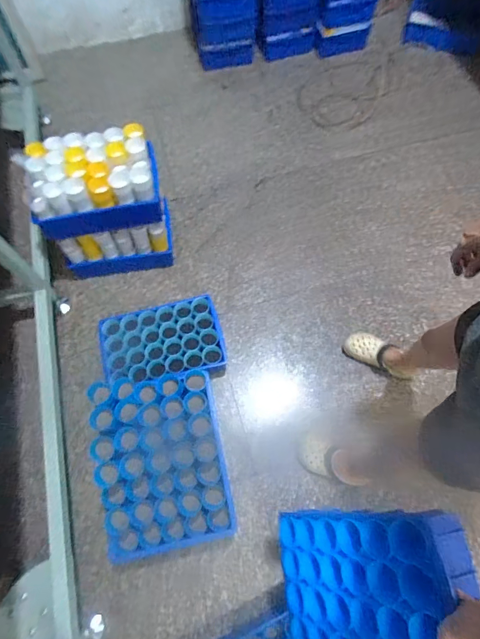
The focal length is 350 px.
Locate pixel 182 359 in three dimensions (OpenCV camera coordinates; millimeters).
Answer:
(-198, 139, 1196)

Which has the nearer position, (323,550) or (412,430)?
(323,550)

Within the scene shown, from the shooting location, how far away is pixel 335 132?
1714 millimetres

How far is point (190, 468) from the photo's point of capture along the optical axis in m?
0.970

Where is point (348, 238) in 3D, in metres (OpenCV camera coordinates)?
(0.443, -0.326, 1.457)

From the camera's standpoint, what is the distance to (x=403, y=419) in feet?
3.701

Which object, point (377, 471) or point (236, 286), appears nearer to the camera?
point (377, 471)

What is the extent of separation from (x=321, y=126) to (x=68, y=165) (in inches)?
46.02

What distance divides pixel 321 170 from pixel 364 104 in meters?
0.463

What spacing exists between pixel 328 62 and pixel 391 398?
172.8 cm

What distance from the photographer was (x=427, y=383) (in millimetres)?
1181

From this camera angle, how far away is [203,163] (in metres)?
1.713

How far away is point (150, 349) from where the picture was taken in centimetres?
122.4

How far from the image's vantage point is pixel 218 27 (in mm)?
1851

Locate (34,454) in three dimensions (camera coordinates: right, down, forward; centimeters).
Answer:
(-73.3, 48.7, 122.7)

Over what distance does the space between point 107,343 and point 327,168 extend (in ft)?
3.989

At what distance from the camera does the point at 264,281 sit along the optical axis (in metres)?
1.404

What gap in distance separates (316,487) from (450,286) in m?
0.904

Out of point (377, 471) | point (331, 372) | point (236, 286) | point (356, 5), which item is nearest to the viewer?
point (377, 471)

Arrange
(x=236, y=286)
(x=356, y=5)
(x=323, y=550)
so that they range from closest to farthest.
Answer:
1. (x=323, y=550)
2. (x=236, y=286)
3. (x=356, y=5)

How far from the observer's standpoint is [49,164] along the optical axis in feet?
3.915

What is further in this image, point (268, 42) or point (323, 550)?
point (268, 42)

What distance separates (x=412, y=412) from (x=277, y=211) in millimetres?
945
